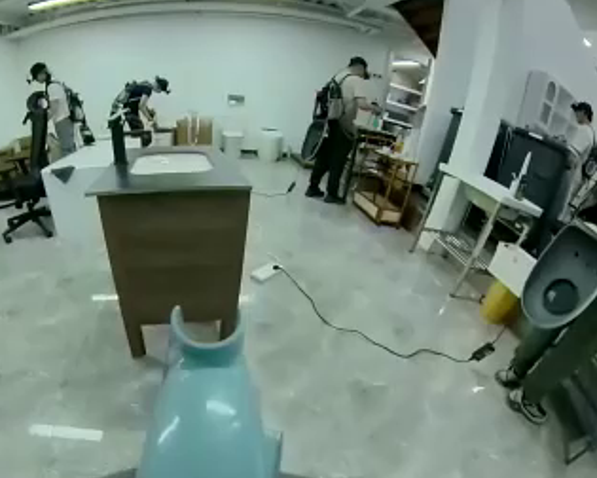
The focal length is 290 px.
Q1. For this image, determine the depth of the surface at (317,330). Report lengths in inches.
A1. 57.3 in

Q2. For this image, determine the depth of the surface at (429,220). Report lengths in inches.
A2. 106.1 in

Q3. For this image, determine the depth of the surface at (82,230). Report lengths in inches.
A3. 71.9 in

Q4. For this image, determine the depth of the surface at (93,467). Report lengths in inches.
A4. 22.2 in

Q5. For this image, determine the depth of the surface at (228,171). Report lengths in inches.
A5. 39.3 in

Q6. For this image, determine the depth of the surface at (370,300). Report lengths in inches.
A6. 71.9 in

